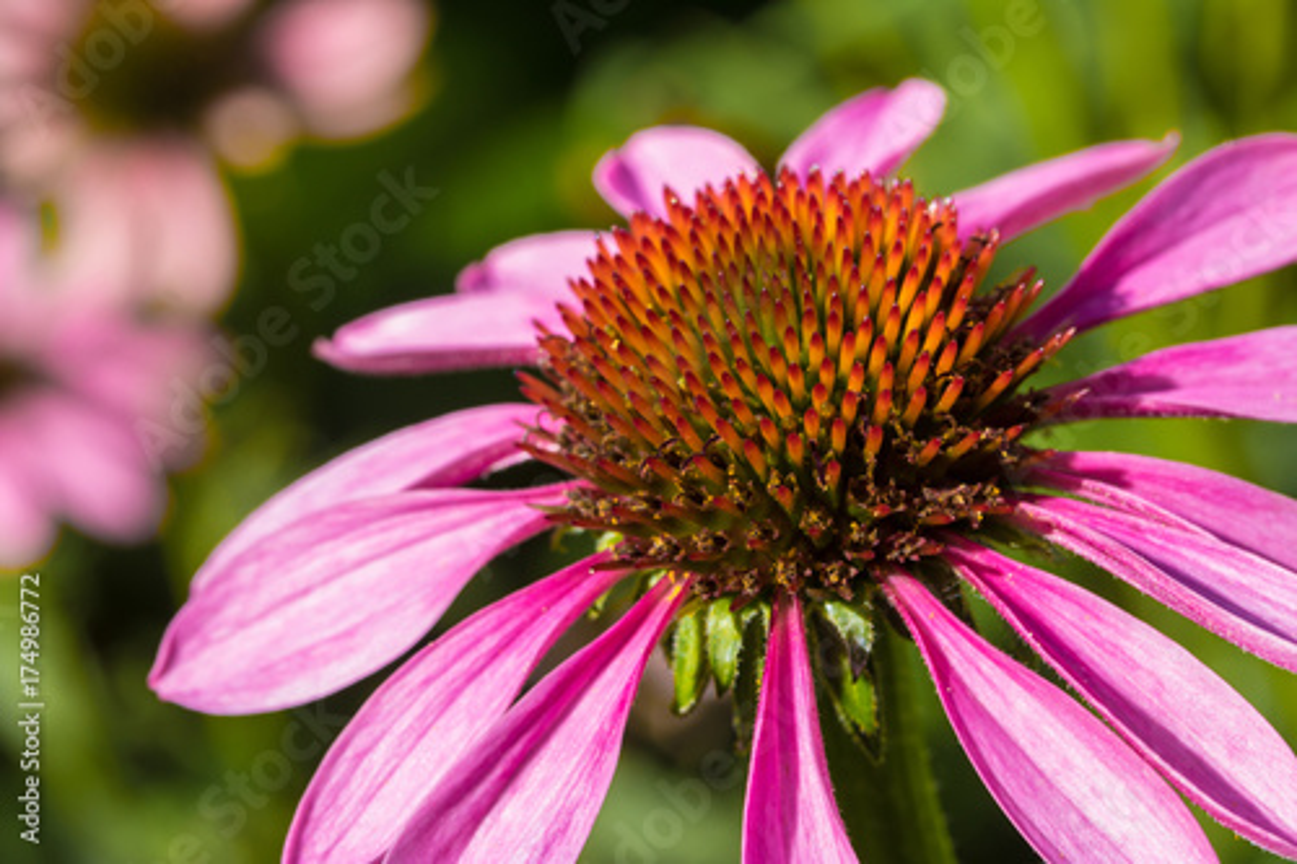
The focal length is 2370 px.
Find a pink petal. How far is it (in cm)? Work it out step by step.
Position in the image: (335, 598)
Opposite edges: (154, 686), (559, 489)
Size in pixels = √((559 − 154)² + (686 − 489)²) = 450 px
True size ≈ 2.9 cm
Distance from the camera = focal length × true size ÷ size in pixels = 2370 × 2.9 ÷ 450 = 15.3 cm
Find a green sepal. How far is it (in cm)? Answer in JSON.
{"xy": [688, 660], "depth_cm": 14.2}
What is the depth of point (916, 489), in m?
0.144
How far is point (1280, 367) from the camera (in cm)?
14.6
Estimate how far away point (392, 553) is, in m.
0.154
